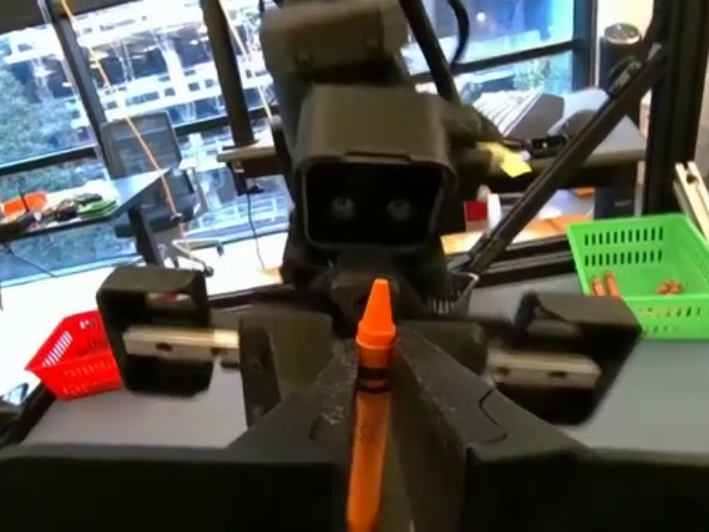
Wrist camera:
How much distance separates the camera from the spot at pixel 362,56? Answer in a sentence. The spot at pixel 362,56 sits 19.3 cm from the camera.
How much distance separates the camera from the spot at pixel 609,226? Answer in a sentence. The spot at pixel 609,226 sits 54.9 cm from the camera.
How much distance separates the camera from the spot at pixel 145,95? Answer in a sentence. The spot at pixel 145,95 sits 293.5 cm from the camera.
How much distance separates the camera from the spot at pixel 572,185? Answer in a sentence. The spot at pixel 572,185 sits 79.8 cm from the camera.
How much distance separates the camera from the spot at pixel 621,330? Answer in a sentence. The spot at pixel 621,330 sits 16.1 cm from the camera.
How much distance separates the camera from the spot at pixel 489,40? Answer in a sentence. The spot at pixel 489,40 sits 309.4 cm from the camera.
